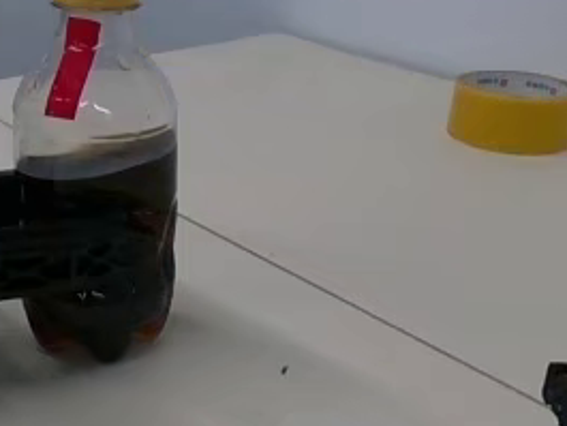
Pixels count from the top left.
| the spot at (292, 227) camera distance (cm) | 49 |
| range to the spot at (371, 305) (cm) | 41 |
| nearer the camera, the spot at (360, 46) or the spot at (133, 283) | spot at (133, 283) |
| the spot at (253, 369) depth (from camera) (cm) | 35 |
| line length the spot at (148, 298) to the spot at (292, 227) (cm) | 17 |
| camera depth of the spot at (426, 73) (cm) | 85 |
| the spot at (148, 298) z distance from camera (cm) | 33 |
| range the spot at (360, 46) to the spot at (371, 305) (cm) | 53 |
